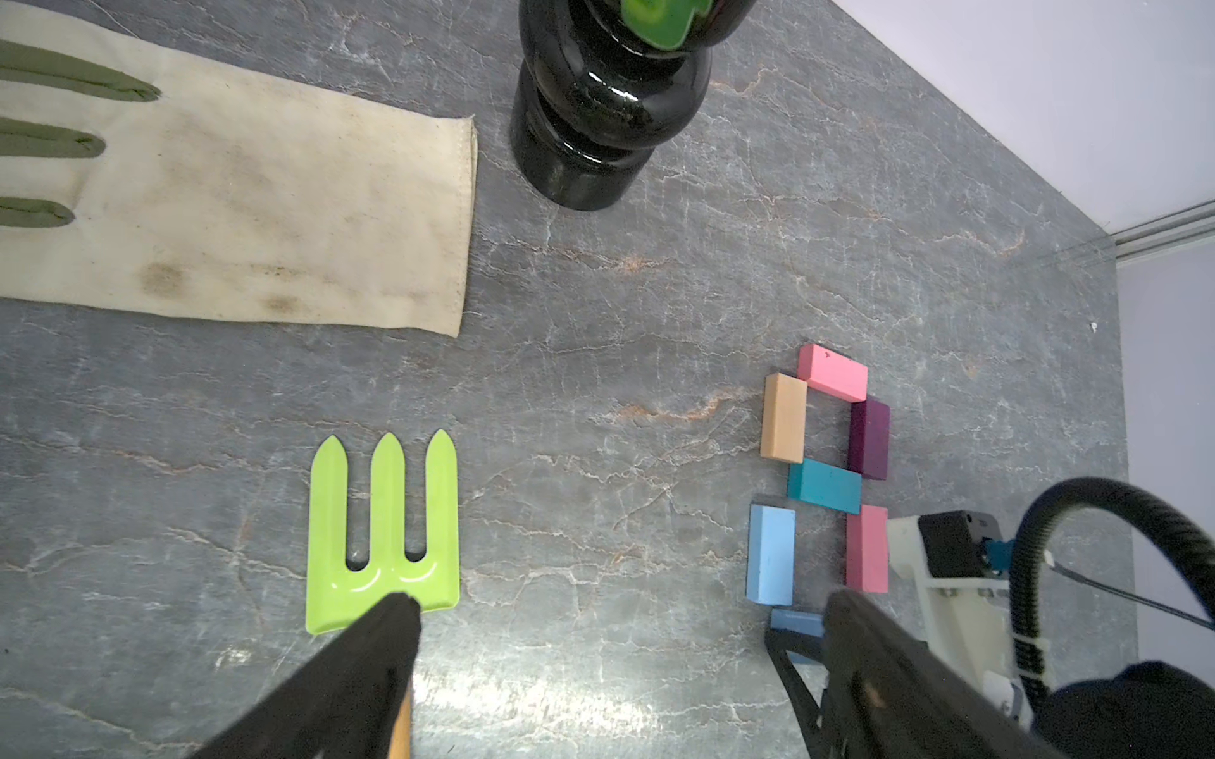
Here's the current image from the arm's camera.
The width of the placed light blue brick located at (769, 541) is 3 cm.
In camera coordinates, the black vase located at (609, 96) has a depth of 21 cm.
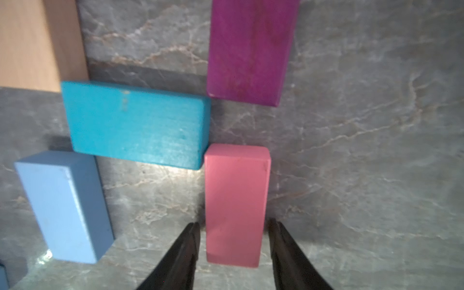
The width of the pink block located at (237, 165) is 3 cm.
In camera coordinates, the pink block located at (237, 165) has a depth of 7 cm.
